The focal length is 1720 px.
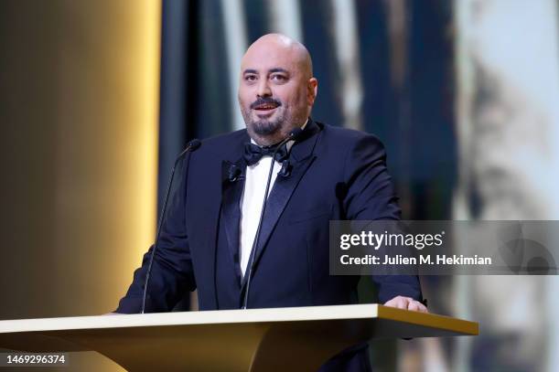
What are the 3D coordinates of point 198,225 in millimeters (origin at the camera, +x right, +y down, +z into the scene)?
(-225, 109, 4758)

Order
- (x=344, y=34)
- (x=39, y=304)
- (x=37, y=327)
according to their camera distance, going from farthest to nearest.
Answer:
(x=344, y=34)
(x=39, y=304)
(x=37, y=327)

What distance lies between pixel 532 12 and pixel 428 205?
0.88m

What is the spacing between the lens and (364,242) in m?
4.52

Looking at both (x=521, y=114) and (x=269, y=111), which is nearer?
(x=269, y=111)

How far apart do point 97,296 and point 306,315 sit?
4.24 metres

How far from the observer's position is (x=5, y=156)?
19.6 ft

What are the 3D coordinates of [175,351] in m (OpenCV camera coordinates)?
(-0.21, 0.33, 3.40)

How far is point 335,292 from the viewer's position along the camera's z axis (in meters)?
4.56

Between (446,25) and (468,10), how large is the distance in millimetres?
118

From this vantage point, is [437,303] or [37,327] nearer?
[37,327]

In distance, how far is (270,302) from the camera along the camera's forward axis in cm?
447

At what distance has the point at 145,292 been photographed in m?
4.19

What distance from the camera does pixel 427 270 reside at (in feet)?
22.5

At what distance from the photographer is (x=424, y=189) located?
23.0ft

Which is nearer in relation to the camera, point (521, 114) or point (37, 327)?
point (37, 327)

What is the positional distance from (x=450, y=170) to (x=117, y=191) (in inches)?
59.7

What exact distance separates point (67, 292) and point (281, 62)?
69.1 inches

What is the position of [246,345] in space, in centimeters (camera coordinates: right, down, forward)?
(-6, 30, 323)

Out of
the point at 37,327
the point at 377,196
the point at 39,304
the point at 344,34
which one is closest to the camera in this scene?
the point at 37,327

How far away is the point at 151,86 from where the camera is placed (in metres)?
8.05

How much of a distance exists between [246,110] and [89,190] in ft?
6.52

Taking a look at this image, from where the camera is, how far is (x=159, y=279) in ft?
15.6
